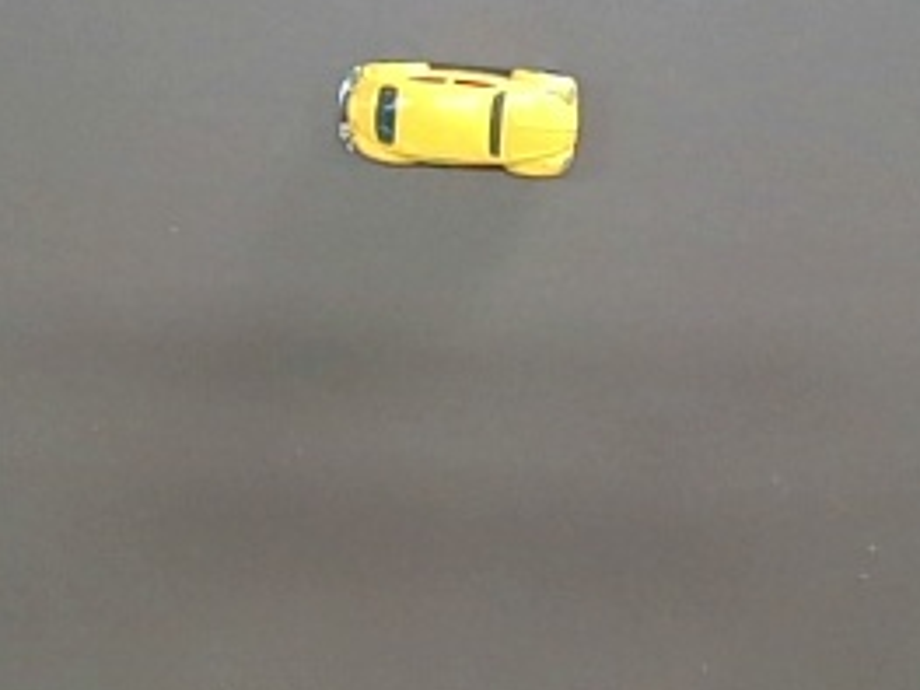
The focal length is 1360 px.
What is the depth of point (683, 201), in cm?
64.5
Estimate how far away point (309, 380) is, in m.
0.67
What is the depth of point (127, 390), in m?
0.68
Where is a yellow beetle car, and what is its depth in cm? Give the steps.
Position in the image: (407, 113)
Opposite edges: (342, 108), (576, 127)
Apparent size = √((576 - 342)² + (127 - 108)²) = 235 px
True size ≈ 10.7 cm
Distance = focal length · true size / apparent size = 1360 · 10.7 / 235 = 61.9 cm
